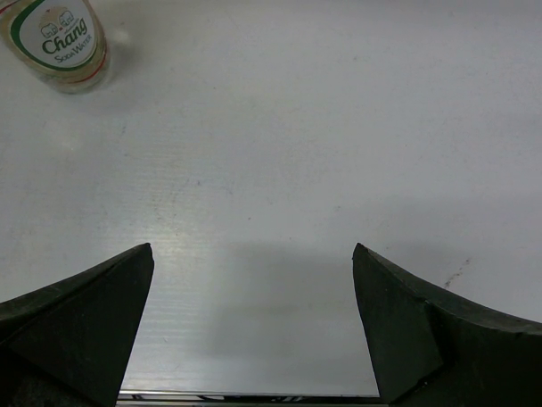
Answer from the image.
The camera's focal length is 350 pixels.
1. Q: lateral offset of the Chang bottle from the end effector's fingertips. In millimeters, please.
Left: 129 mm.
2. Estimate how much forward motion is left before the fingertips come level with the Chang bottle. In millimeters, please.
146 mm.
